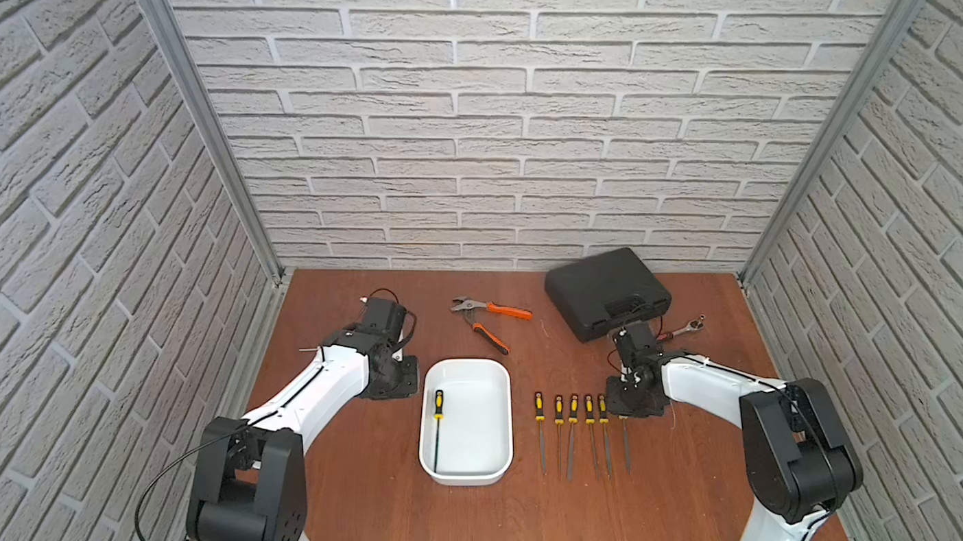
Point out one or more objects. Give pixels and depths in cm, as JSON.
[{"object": "orange black pliers", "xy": [468, 306], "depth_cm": 115.0}, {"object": "black plastic tool case", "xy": [596, 295], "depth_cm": 112.7}]
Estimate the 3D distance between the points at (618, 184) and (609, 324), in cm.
30.6
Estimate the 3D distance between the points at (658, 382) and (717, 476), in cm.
32.2
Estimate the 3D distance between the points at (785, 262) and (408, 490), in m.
0.96
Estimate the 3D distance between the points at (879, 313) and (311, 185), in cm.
112.0
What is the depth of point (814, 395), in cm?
53.1
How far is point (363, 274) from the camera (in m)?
1.23
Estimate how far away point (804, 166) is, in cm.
101.4
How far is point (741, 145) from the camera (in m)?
1.01
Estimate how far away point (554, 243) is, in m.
1.21
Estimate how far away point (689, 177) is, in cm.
106.8
